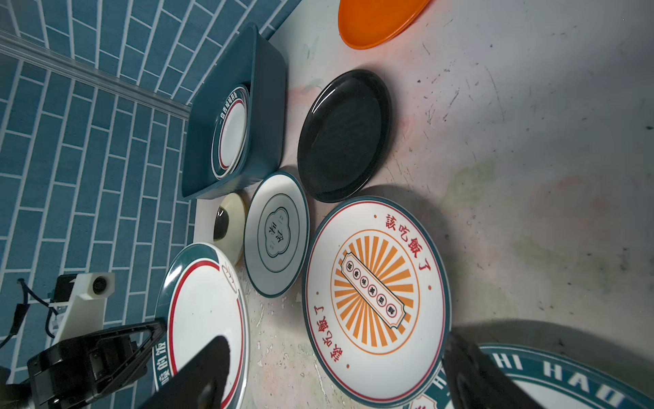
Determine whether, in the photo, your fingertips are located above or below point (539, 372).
above
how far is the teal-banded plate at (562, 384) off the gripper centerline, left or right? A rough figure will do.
right by 5 inches
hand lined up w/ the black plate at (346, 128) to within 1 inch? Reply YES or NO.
NO
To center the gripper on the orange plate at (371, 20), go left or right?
right
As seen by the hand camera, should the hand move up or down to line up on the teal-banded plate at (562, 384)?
down
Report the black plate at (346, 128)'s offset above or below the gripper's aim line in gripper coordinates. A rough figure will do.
up by 2 inches
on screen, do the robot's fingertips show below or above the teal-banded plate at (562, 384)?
above
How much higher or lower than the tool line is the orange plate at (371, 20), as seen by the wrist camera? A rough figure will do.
up by 6 inches
